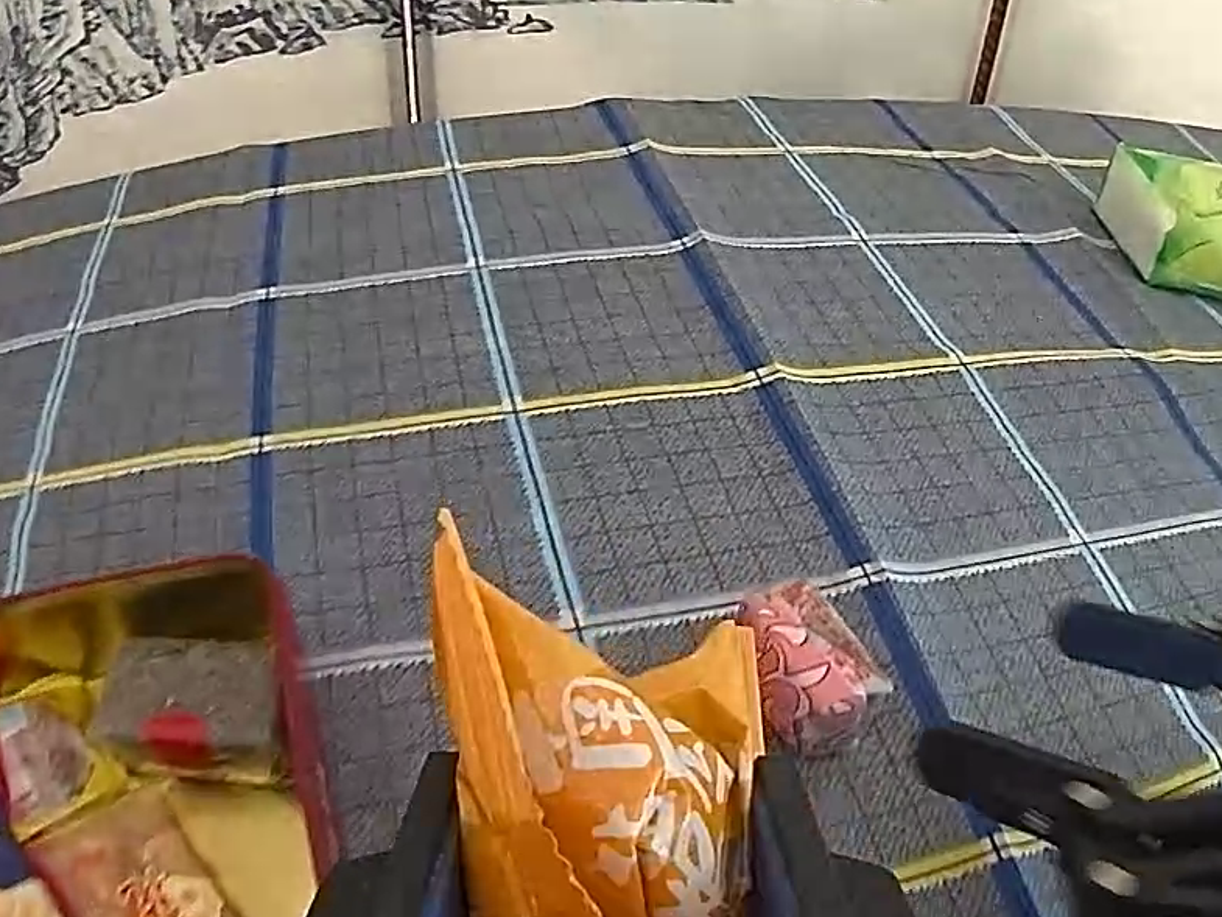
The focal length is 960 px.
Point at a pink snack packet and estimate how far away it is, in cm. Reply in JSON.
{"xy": [816, 667], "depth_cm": 27.7}
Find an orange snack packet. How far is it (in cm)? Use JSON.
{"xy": [606, 776], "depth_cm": 11.1}
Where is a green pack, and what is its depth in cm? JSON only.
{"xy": [1221, 238], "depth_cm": 45.8}
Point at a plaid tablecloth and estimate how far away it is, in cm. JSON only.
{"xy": [466, 324], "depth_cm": 42.5}
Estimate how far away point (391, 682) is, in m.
0.302
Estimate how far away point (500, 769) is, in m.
0.106
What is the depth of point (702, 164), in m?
0.537
